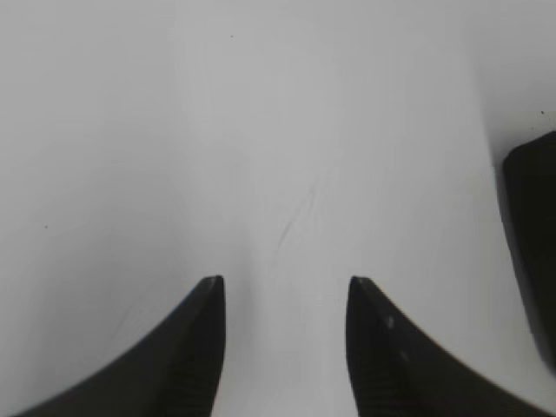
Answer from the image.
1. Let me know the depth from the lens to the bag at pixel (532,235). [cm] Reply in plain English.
The distance from the camera to the bag at pixel (532,235) comes out to 24.7cm.
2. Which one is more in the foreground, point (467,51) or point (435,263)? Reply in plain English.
Of point (467,51) and point (435,263), nearest the camera position is point (435,263).
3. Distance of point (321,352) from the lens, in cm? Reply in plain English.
Point (321,352) sits 20.5cm from the camera.
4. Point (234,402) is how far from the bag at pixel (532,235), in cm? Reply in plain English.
The actual distance between the bag at pixel (532,235) and point (234,402) is close to 18.8cm.
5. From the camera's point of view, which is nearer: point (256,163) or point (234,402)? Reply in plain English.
The nearer to the camera, of point (256,163) and point (234,402), is point (234,402).
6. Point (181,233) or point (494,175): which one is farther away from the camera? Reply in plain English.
Out of point (181,233) and point (494,175), the one further from the camera is point (494,175).
